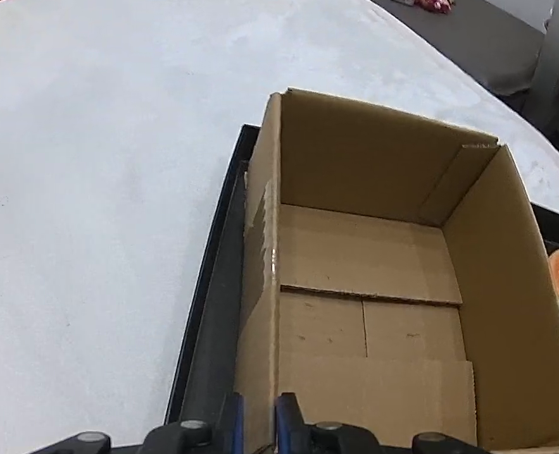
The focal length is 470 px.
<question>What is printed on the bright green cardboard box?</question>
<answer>The box is plain brown, not green.</answer>
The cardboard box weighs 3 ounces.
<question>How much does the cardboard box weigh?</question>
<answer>3 ounces</answer>
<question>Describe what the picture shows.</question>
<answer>An empty, open brown cardboard box sits in a black tray on a pale surface, with dark gripper parts at the bottom edge of the view.</answer>
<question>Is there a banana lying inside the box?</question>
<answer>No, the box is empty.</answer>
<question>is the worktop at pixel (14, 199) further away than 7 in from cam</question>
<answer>yep</answer>
